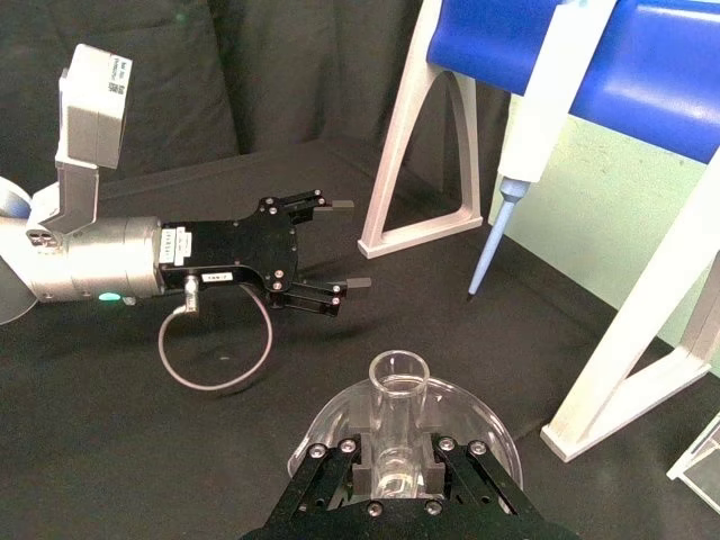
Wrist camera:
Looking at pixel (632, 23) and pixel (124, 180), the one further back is pixel (124, 180).
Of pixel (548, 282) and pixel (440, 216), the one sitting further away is pixel (440, 216).
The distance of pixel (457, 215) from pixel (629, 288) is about 15 inches.
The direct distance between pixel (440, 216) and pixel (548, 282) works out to 6 inches.
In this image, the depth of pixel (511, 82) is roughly 13 inches.
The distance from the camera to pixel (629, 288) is 29 inches.
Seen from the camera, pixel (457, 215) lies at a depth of 22 inches.
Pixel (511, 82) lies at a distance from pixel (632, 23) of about 3 inches.
